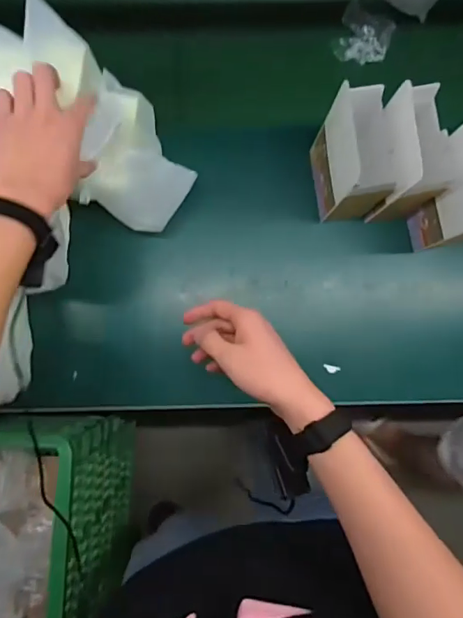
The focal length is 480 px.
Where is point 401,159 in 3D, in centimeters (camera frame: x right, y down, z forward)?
(20.3, -17.8, 55.4)

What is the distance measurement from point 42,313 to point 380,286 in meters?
0.53

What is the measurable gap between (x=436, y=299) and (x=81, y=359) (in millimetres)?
574

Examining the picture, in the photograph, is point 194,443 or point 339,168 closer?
point 339,168

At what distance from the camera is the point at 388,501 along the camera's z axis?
41.2 centimetres

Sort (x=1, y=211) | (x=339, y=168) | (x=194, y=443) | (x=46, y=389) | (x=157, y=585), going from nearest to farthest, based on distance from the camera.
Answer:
(x=1, y=211)
(x=339, y=168)
(x=157, y=585)
(x=46, y=389)
(x=194, y=443)

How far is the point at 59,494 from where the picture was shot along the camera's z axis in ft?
2.08

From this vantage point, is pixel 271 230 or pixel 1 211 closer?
pixel 1 211

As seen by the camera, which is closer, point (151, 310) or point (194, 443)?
point (151, 310)

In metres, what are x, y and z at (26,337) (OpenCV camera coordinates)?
(-0.307, 0.041, 0.715)

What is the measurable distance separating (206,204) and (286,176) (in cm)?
13.1

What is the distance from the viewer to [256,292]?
0.73 metres

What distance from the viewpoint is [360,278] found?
764 mm

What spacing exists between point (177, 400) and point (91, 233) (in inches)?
11.23

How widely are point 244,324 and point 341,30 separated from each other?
58.3 centimetres

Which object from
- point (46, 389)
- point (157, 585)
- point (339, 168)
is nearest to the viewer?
point (339, 168)

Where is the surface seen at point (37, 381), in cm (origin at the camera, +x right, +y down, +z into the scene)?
(-28.7, 10.5, 71.5)

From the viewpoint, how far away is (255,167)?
28.27 inches

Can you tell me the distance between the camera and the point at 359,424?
1.28 m

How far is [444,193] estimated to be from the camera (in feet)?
1.93

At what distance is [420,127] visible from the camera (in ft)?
1.94

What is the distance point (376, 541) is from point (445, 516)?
1.19 metres

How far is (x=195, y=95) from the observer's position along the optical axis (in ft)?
2.32
